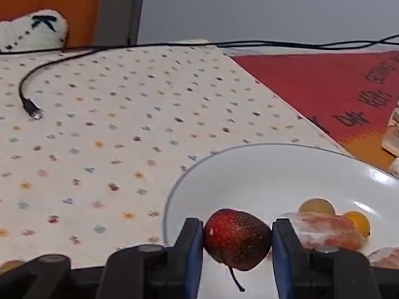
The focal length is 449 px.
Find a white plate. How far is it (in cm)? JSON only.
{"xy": [244, 167], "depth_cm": 32.7}
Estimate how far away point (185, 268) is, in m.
0.11
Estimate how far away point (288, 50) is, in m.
0.71
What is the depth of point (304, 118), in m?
0.49
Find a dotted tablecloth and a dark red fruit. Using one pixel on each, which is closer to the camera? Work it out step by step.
Dotted tablecloth: pixel (3, 131), depth ≈ 35.1 cm
Dark red fruit: pixel (237, 237), depth ≈ 14.5 cm
Compare the depths: 14.5 < 35.1
Closer to the camera: dark red fruit
